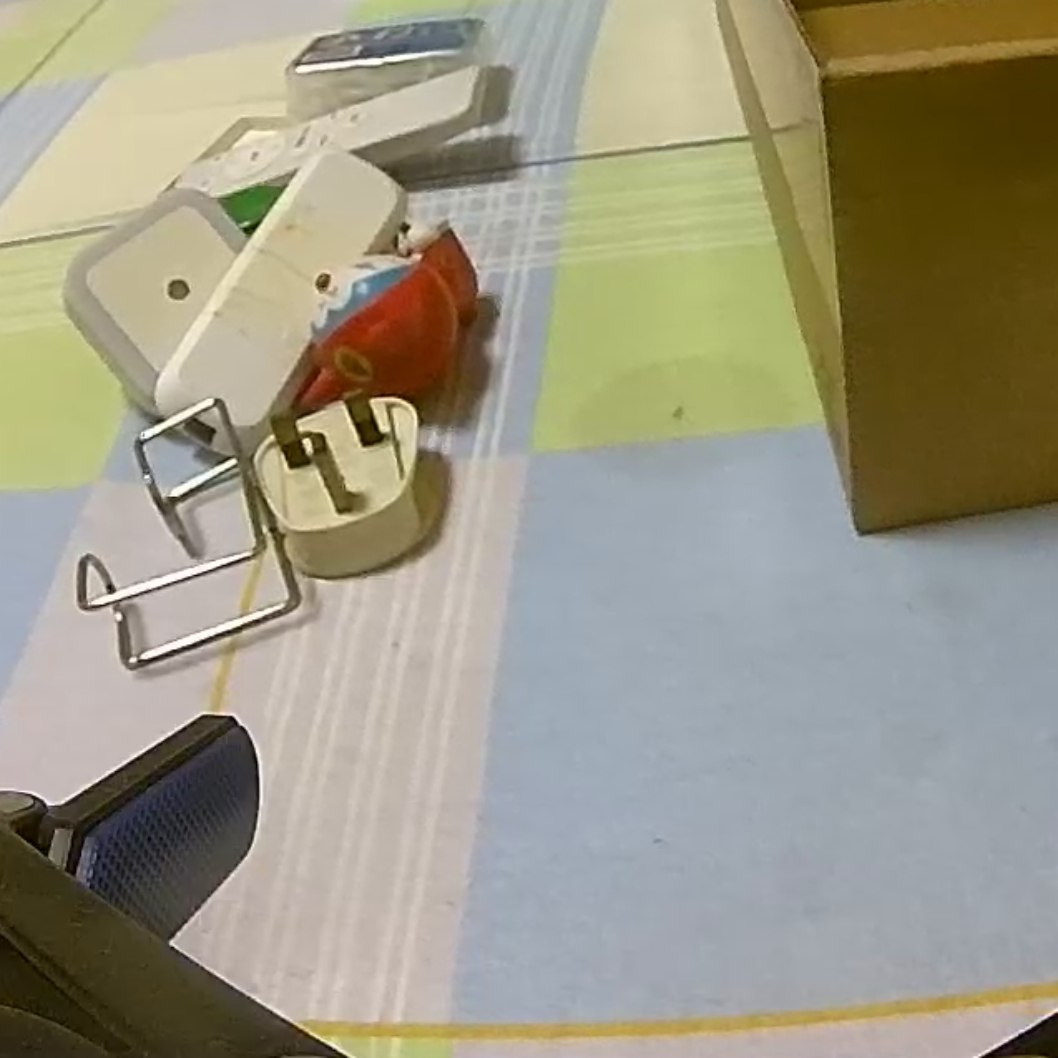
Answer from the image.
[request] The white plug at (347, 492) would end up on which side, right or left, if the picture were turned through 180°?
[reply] right
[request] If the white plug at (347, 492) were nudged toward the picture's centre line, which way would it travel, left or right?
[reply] right
